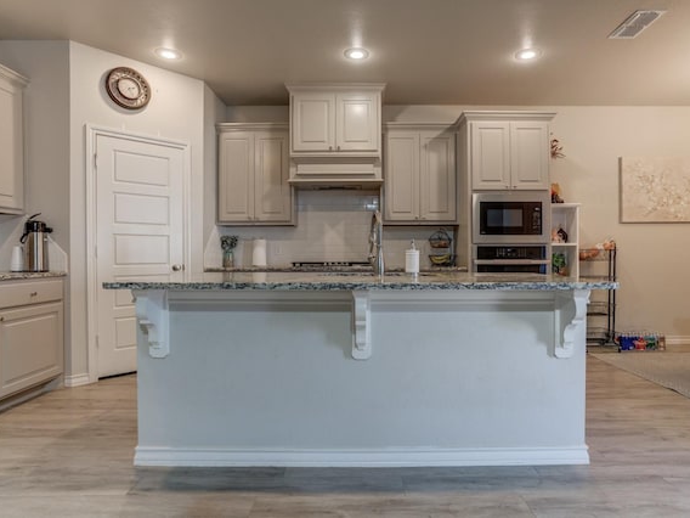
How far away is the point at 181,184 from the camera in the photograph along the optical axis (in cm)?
390

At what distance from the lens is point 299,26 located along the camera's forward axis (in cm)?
305

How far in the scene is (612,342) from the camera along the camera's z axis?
14.5 ft

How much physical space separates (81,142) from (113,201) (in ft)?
1.63

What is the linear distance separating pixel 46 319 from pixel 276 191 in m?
2.22

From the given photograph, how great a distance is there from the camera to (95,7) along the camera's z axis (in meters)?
2.88

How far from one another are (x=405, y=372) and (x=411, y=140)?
2935mm

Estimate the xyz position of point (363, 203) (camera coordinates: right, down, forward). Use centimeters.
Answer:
(21, -61, 458)

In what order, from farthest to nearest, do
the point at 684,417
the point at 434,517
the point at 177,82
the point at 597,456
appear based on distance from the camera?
1. the point at 177,82
2. the point at 684,417
3. the point at 597,456
4. the point at 434,517

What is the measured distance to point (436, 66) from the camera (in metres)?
3.65

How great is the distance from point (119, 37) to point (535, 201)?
3831 millimetres

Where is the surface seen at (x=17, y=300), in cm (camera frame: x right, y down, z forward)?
(-217, 28, 285)

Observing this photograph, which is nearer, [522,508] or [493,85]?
[522,508]

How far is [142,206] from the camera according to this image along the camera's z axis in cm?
369

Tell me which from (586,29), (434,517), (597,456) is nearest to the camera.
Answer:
(434,517)

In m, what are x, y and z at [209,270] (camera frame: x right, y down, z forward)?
(-1.30, 0.11, 4.07)

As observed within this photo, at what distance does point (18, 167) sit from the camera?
130 inches

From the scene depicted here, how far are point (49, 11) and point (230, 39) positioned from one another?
3.90 ft

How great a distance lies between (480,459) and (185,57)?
3.70m

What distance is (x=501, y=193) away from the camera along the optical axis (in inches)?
157

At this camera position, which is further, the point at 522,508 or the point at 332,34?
the point at 332,34

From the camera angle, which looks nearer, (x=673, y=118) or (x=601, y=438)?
(x=601, y=438)

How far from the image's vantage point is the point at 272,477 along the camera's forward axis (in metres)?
1.92
